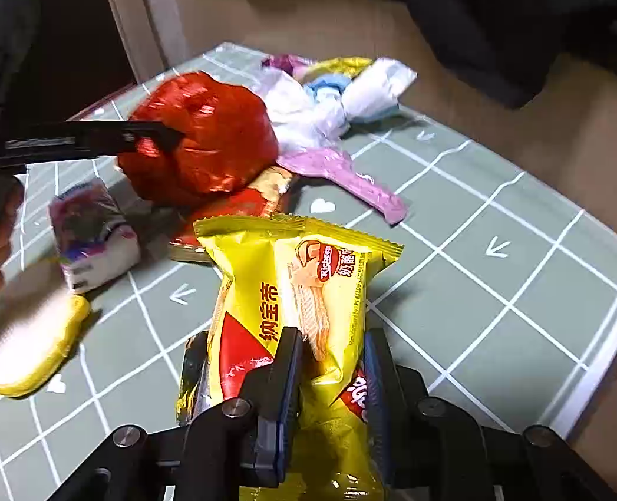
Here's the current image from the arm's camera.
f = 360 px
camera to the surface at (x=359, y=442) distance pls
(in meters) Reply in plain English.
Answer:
The surface at (x=359, y=442) lies at roughly 0.098 m from the camera.
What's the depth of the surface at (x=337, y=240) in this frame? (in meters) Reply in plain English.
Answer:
The estimated depth of the surface at (x=337, y=240) from the camera is 0.134 m.
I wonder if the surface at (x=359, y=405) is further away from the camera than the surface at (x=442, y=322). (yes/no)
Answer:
No
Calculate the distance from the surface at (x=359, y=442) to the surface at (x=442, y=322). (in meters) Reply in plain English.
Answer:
The segment joining the surface at (x=359, y=442) and the surface at (x=442, y=322) has a length of 0.082 m.
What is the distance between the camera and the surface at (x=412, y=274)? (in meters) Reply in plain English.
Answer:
From the lens, the surface at (x=412, y=274) is about 0.180 m away.
